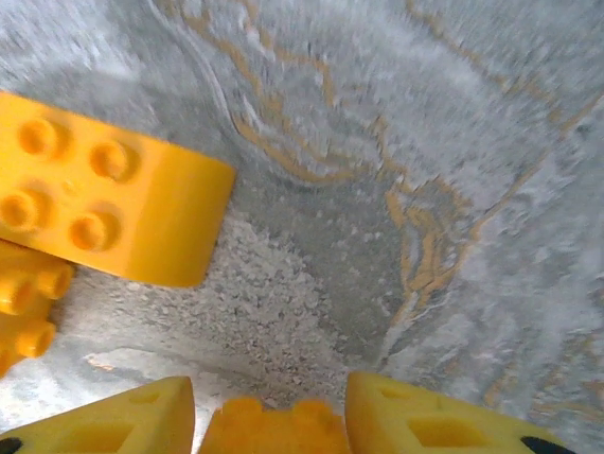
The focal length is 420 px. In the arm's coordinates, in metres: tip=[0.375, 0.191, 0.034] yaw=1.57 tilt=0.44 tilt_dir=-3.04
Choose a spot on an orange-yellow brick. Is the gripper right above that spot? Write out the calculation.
Orange-yellow brick: at (256, 450)
Where the gripper would land: (273, 369)
Gap right in the image ≈ -0.003 m
Gap up in the image ≈ -0.010 m
Image right, in the arm's axes = (cos(yaw), sin(yaw)) = (cos(1.57), sin(1.57)) = (0.001, 1.000)
Image up, in the arm's axes = (-sin(yaw), cos(yaw)) = (-1.000, 0.001)
Move = gap right * image right + gap up * image up = -0.003 * (0.001, 1.000) + (-0.010) * (-1.000, 0.001) = (0.010, -0.003) m
New position = tip + move = (0.375, 0.191) + (0.010, -0.003) = (0.385, 0.188) m
Length of the move = sqrt(0.010^2 + (-0.003)^2) = 0.010 m
Lined up (within 0.02 m)? 0.010 < 0.02, so yes
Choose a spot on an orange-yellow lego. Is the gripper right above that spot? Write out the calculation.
Orange-yellow lego: at (72, 187)
Where the gripper would land: (273, 369)
Gap right in the image ≈ -0.043 m
Gap up in the image ≈ 0.047 m
Image right, in the arm's axes = (cos(yaw), sin(yaw)) = (cos(1.57), sin(1.57)) = (0.001, 1.000)
Image up, in the arm's axes = (-sin(yaw), cos(yaw)) = (-1.000, 0.001)
Move = gap right * image right + gap up * image up = -0.043 * (0.001, 1.000) + 0.047 * (-1.000, 0.001) = (-0.047, -0.043) m
New position = tip + move = (0.375, 0.191) + (-0.047, -0.043) = (0.328, 0.148) m
Length of the move = sqrt((-0.047)^2 + (-0.043)^2) = 0.064 m
Lined up (within 0.02 m)? 0.064 >= 0.02, so no
